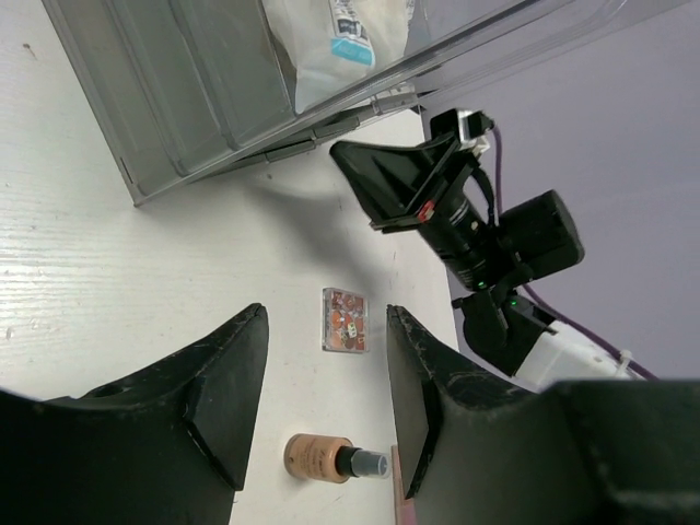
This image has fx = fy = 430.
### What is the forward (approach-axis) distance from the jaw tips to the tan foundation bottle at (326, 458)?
1.8 centimeters.

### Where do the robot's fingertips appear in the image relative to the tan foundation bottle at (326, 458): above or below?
Above.

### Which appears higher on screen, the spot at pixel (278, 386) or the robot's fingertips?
The robot's fingertips.

